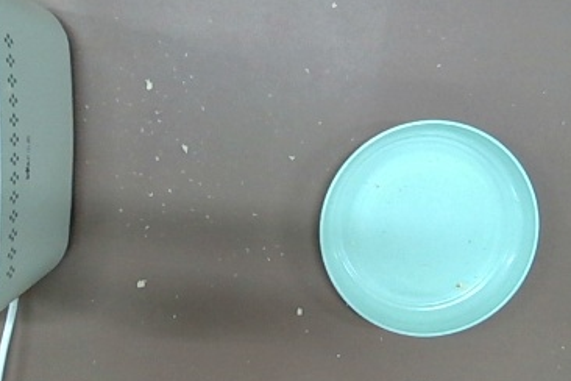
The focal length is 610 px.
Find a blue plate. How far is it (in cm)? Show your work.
Position in the image: (429, 213)
Edges: (351, 306), (506, 150)
Apparent span = √((506 − 351)² + (306 − 150)²) = 220 px
Physical span ≈ 19.9 cm
Depth = focal length × physical span ÷ apparent span = 610 × 19.9 ÷ 220 = 55.2 cm
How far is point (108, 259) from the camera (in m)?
0.568
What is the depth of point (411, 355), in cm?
58.2
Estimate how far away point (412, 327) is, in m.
0.564
